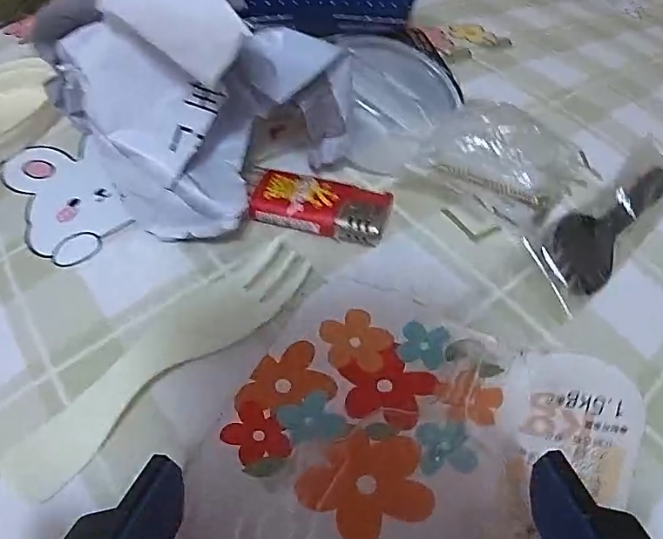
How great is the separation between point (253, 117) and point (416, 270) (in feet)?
0.248

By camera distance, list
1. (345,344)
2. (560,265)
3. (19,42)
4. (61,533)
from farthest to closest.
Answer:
(19,42)
(560,265)
(345,344)
(61,533)

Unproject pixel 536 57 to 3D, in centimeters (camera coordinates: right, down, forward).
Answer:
(12.4, -13.3, 29.7)

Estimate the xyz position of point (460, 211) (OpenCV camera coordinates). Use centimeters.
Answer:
(4.8, -2.2, 19.8)

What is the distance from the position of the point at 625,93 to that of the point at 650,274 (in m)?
0.158

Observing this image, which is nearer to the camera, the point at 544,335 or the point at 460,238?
the point at 544,335

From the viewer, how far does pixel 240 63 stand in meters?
0.160

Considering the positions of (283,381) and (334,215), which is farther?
(334,215)

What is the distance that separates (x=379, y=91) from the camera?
215 millimetres

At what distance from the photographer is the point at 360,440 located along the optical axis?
0.437ft

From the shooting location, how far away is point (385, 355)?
15.2 centimetres

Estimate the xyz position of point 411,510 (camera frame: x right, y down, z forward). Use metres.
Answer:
(0.019, 0.059, 0.121)

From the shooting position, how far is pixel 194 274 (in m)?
0.174

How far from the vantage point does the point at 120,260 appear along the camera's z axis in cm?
17.7

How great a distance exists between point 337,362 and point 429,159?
0.088 m

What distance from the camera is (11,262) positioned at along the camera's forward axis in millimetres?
176

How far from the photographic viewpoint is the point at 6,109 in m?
0.248

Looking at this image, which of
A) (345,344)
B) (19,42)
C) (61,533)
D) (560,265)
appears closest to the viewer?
(61,533)

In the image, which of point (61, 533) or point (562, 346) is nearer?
point (61, 533)

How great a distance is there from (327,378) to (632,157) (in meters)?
0.196

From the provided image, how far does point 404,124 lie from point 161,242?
0.106m

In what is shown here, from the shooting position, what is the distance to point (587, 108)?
26.1 cm

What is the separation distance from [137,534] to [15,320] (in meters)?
0.110
